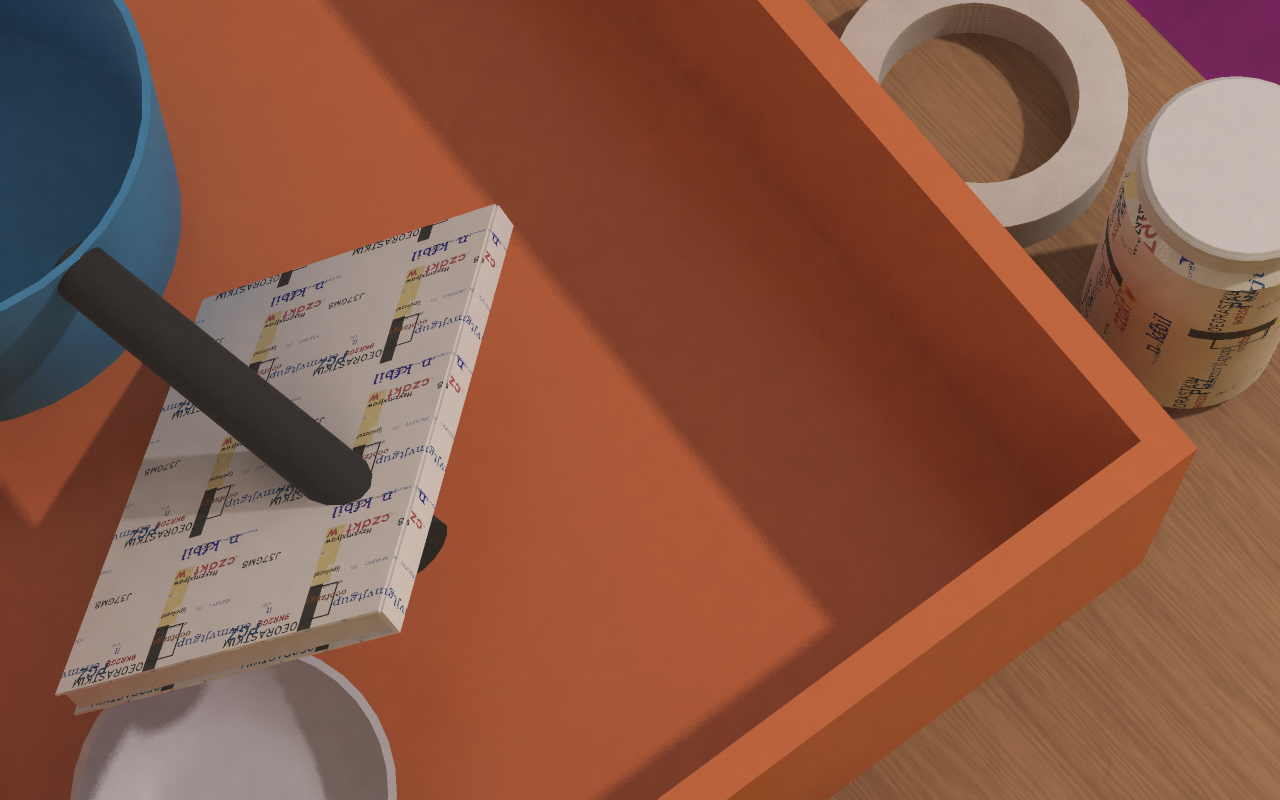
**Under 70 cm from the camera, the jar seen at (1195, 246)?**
No.

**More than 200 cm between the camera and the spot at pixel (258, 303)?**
No.

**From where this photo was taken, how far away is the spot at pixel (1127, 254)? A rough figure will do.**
That's 105 cm.

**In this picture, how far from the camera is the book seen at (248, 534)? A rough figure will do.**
Its depth is about 100 cm.

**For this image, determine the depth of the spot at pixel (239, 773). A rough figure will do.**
It's 107 cm away.

